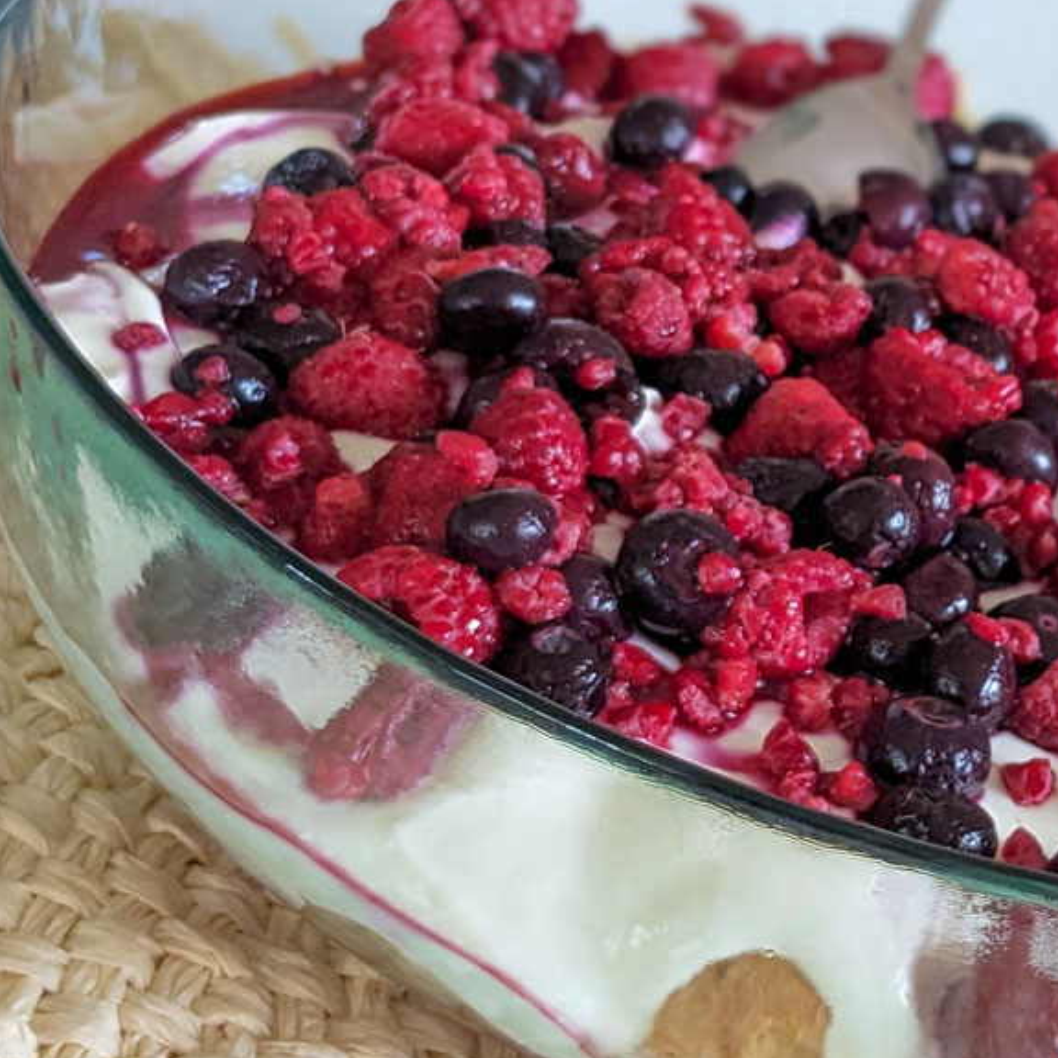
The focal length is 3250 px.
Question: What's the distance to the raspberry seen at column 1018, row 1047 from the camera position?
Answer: 14.0 in.

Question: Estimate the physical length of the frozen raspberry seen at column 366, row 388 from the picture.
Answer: 0.8 in.

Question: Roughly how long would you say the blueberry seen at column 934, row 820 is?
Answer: 0.6 in.

